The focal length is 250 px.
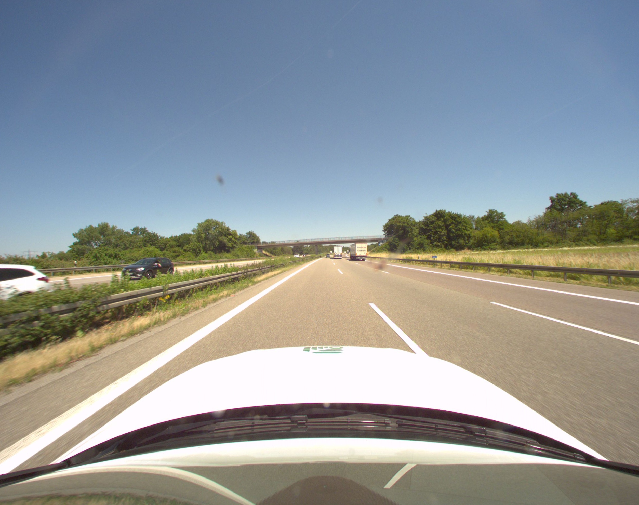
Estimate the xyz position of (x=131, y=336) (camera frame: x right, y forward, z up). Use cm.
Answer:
(-366, 482, -162)

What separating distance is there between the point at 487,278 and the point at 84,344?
1736cm

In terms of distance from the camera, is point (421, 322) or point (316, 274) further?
point (316, 274)

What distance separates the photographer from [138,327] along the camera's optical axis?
17.5ft

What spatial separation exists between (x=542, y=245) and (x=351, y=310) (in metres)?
100

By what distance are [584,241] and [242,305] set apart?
108432 mm

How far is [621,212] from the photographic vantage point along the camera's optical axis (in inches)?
3103

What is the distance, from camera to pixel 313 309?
6.83 m

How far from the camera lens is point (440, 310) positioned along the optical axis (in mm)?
6567

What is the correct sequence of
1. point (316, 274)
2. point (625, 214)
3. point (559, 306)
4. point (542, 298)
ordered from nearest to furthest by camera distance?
point (559, 306)
point (542, 298)
point (316, 274)
point (625, 214)

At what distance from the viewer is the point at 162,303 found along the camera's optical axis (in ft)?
23.9

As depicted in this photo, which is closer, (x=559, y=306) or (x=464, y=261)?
(x=559, y=306)

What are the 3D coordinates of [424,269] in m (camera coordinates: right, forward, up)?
(9.49, 22.36, -1.56)

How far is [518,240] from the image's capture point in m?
79.0

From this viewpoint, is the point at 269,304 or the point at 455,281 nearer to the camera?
the point at 269,304

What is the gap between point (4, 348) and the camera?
12.5 ft

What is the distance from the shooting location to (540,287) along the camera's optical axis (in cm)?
1084

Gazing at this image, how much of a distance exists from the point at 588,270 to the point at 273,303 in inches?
583

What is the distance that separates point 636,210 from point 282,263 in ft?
379

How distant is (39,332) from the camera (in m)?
4.18

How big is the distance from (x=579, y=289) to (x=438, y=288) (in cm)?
541

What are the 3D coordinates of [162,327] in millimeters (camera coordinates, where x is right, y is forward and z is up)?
(-3439, 5433, -1612)

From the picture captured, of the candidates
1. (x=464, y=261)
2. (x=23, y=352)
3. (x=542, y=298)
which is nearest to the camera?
(x=23, y=352)
